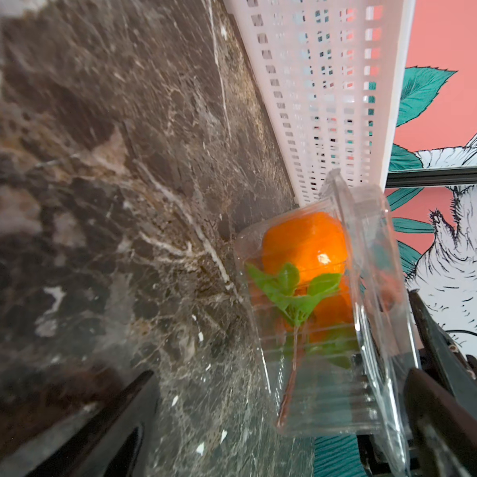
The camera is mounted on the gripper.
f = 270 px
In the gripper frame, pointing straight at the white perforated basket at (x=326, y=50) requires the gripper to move up.
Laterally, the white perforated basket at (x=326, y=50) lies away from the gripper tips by 0.032 m right.
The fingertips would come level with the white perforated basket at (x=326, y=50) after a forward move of 0.147 m.
